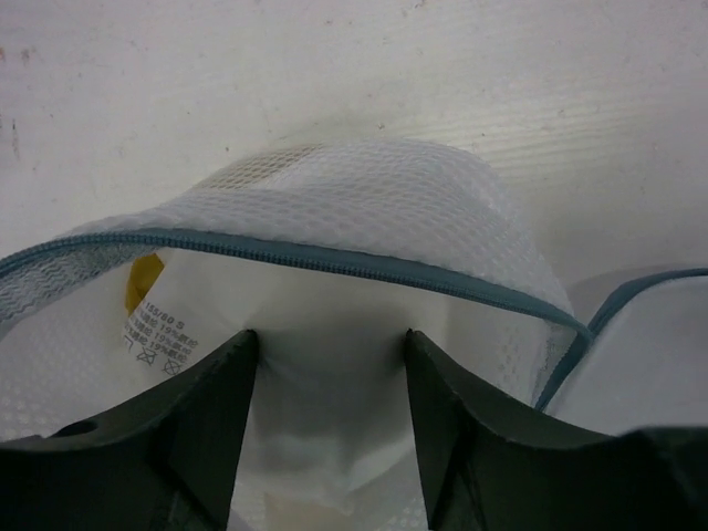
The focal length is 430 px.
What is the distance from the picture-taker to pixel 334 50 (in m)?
0.199

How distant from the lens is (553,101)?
0.642 ft

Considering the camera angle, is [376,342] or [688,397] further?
[688,397]

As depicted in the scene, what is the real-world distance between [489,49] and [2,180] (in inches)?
9.87

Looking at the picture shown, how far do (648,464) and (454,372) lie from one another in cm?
7.1

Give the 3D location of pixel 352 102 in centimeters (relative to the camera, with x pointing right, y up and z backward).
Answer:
(-0.4, 7.8, -20.2)

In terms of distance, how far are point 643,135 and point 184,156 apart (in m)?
0.217

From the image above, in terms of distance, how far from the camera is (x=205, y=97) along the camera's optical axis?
0.677ft

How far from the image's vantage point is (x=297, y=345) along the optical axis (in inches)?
5.65

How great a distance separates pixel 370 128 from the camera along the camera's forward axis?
20.3 cm

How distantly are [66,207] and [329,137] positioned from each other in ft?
0.461

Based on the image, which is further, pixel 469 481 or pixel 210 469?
pixel 210 469

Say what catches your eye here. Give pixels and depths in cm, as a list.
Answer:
- tag (160,343): 14.2 cm
- bra (332,398): 14.7 cm

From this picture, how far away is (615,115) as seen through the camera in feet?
0.639

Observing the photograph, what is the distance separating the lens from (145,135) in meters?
0.211

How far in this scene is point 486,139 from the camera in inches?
7.88

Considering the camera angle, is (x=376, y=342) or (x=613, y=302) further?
(x=613, y=302)

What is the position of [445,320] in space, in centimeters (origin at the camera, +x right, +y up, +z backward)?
(2.8, -1.7, -14.2)
